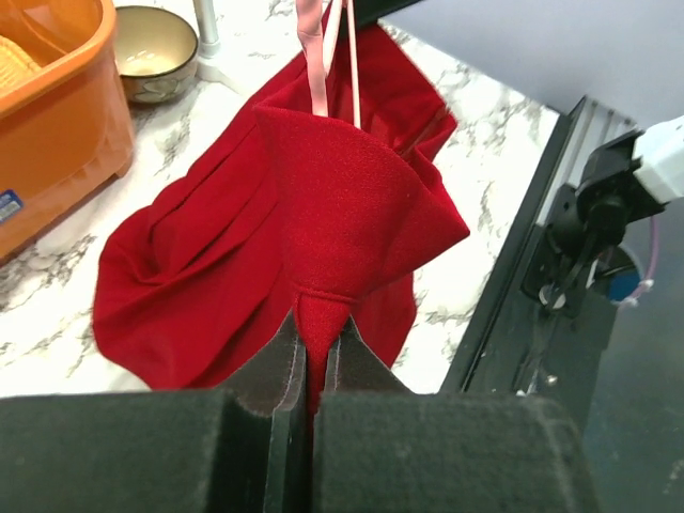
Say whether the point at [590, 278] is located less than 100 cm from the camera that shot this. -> yes
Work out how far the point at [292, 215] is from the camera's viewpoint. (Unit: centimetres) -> approx. 10.8 cm
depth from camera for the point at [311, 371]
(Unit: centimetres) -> approx. 9.1 cm
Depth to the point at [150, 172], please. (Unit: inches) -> approx. 18.6 in
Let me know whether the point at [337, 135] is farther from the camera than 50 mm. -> yes
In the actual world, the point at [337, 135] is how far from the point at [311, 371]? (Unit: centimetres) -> approx. 5.6 cm
